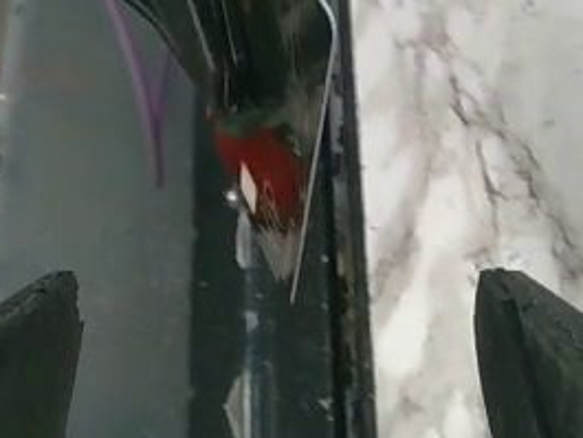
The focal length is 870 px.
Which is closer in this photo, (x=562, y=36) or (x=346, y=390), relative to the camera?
(x=562, y=36)

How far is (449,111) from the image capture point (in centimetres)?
40.3

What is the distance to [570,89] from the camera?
1.146 ft

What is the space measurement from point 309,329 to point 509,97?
159 mm

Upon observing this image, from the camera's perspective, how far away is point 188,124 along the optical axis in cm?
60.5

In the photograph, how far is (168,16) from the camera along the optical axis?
179 millimetres

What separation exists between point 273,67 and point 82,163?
24.14 inches

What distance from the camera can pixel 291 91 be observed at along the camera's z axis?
15.4 cm

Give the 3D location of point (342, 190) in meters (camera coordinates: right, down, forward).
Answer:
(0.027, -0.015, 0.456)

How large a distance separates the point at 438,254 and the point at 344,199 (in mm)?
79

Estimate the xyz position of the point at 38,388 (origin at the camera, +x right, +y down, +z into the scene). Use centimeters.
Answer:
(-3.8, 2.5, 13.1)

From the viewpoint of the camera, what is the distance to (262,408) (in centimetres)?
46.3

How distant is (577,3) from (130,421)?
0.38m

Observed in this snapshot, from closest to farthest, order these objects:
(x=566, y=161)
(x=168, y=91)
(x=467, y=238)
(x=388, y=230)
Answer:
(x=566, y=161) < (x=467, y=238) < (x=388, y=230) < (x=168, y=91)

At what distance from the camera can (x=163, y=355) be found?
21.79 inches

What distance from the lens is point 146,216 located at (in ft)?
2.04

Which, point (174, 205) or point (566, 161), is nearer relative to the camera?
point (566, 161)

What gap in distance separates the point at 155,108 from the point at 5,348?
0.55 m

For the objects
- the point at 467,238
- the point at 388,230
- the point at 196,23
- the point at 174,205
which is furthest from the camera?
the point at 174,205

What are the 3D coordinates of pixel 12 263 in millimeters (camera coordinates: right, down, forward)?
(-263, 41, 823)

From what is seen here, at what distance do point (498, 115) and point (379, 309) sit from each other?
0.348 feet

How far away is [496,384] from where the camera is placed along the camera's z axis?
0.15 meters

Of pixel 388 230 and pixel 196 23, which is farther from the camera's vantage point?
pixel 388 230
